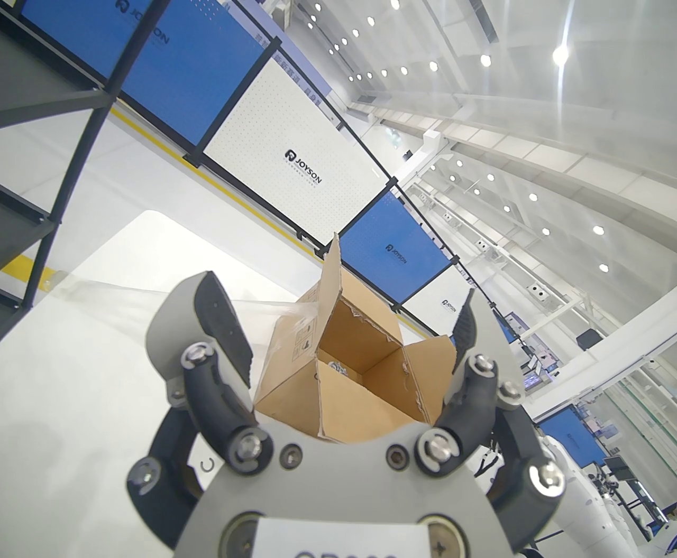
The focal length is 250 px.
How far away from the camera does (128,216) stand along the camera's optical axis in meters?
1.26

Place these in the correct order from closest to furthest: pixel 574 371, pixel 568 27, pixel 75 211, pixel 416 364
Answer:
1. pixel 416 364
2. pixel 75 211
3. pixel 568 27
4. pixel 574 371

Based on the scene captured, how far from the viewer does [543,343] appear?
5.53 meters

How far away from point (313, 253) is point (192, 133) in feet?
5.01

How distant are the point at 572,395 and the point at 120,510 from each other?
22.707 feet

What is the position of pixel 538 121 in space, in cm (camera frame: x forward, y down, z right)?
(504.1, -334.4, 410.9)

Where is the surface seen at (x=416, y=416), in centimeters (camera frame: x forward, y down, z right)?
(57.7, 31.9, 16.7)

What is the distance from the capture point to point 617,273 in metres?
5.20

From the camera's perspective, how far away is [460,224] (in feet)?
22.70

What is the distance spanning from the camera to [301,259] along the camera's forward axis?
97.03 inches

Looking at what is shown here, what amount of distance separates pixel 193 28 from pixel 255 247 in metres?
1.60

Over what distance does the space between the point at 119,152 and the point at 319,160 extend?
1.48 metres

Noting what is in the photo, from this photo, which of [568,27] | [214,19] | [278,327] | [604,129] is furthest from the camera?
[604,129]

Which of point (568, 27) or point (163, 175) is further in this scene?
point (568, 27)

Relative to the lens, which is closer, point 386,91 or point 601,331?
point 601,331

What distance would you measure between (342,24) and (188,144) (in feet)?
22.11

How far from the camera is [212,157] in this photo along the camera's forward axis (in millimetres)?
2127

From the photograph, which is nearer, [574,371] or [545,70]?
[545,70]

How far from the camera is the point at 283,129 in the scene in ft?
6.92

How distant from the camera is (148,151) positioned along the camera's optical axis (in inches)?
68.34

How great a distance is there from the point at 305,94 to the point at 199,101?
83.0cm

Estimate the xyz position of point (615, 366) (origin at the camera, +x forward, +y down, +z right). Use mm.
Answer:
(4466, 1705, 5261)

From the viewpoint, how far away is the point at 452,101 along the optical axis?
6130 millimetres
